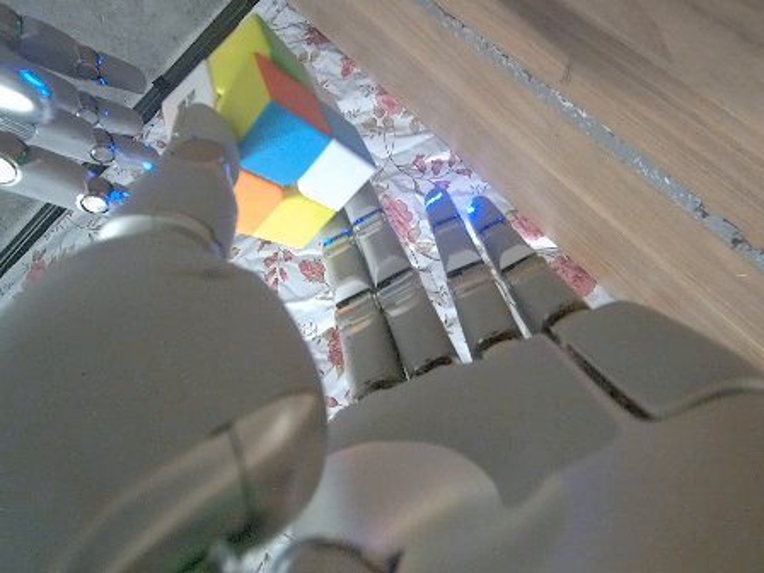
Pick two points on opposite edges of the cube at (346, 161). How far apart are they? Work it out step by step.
Actual span: about 1.9 cm
Opposite edges: (321, 154), (375, 170)
Apparent span = sqrt((375 - 321)^2 + (170 - 154)^2) = 56 px
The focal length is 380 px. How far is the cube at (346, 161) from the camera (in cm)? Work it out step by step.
Depth = focal length * actual span / apparent span = 380 * 1.9 / 56 = 12.9 cm
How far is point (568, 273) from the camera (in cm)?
49.4
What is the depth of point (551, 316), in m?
0.103
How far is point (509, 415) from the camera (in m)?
0.064
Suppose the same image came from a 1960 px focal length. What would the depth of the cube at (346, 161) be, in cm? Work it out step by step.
Depth = focal length * actual span / apparent span = 1960 * 1.9 / 56 = 66.5 cm
